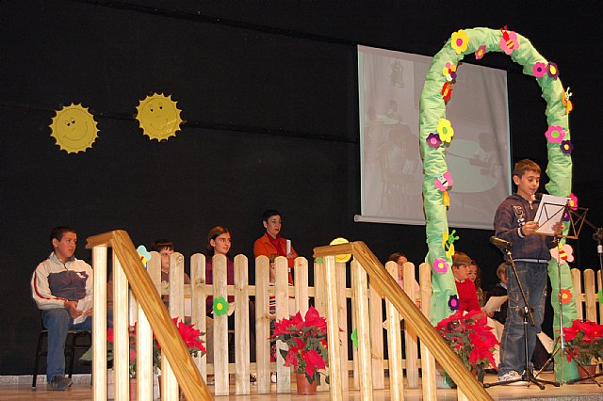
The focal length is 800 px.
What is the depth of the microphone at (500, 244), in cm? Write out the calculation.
Edges: (489, 238), (510, 246)
Physical size across the view: about 15.4 cm
Size in the image = sqrt((510 - 489)^2 + (246 - 238)^2) = 22 px
Depth = focal length * physical size / size in the image = 800 * 15.4 / 22 = 560.0 cm
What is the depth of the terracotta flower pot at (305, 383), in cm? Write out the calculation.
Edges: (303, 373), (303, 395)
Physical size across the view: about 14.7 cm
Size in the image = 395 - 373 = 22 px
Depth = focal length * physical size / size in the image = 800 * 14.7 / 22 = 534.5 cm
